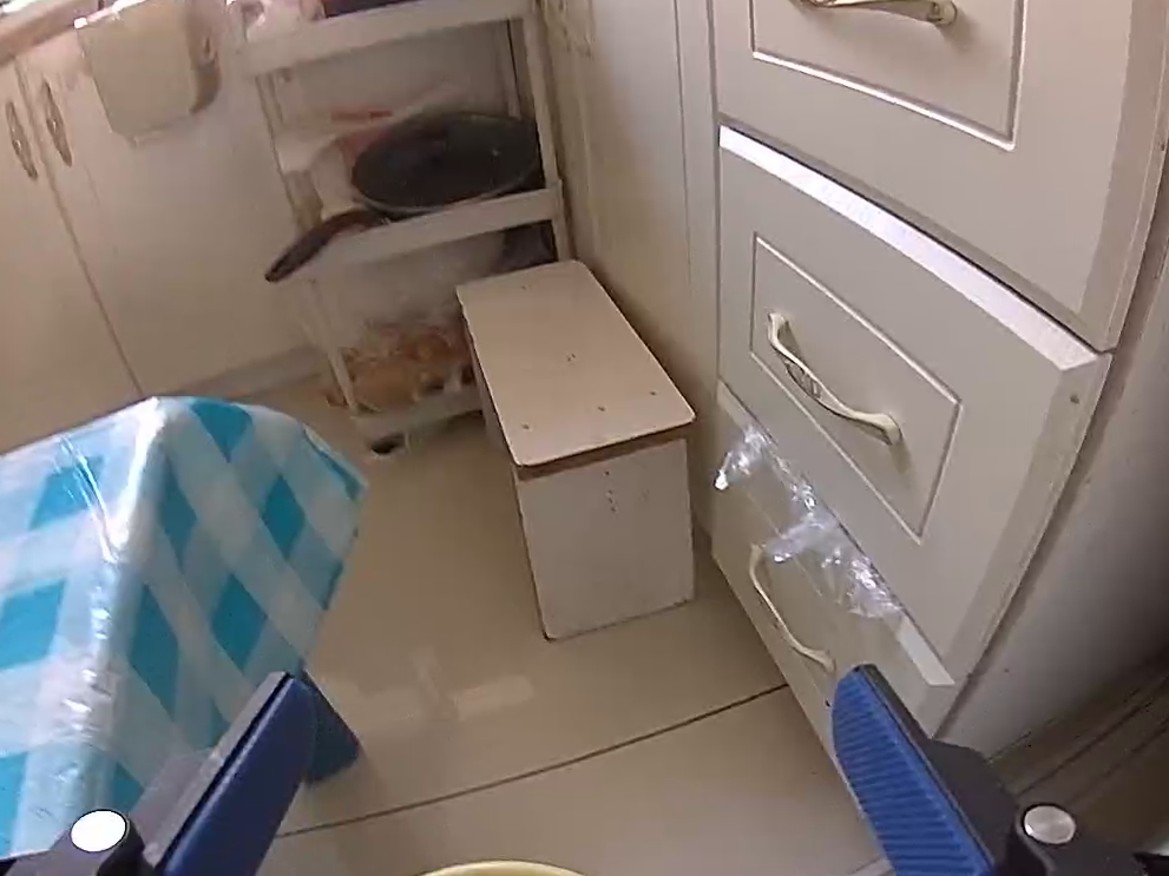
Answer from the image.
width of the small white stool	16.7 cm.
depth of the small white stool	66.9 cm.
